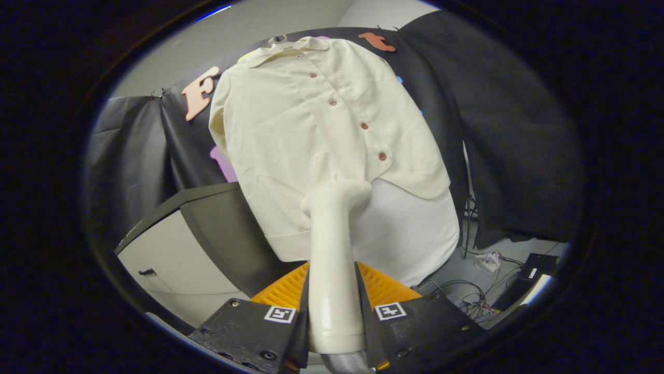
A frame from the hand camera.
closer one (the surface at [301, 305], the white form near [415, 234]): surface at [301, 305]
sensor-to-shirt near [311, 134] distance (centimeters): 28.5
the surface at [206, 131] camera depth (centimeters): 55.5
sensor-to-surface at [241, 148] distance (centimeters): 26.8
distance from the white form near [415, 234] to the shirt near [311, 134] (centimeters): 29.9
